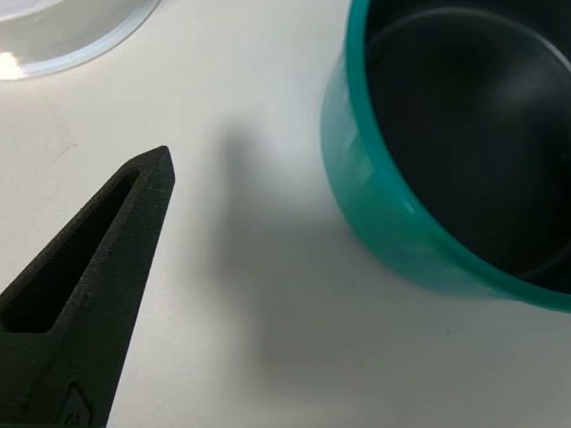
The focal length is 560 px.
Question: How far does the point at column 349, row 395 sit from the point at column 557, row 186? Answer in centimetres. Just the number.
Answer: 11

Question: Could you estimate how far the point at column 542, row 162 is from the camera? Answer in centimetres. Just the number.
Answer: 20

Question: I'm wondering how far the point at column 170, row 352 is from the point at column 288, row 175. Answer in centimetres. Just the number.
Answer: 7

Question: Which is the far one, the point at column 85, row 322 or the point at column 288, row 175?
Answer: point at column 288, row 175

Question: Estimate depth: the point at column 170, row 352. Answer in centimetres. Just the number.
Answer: 17

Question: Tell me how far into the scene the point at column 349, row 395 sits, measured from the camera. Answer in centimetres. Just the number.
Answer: 18

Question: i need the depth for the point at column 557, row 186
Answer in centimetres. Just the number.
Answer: 19

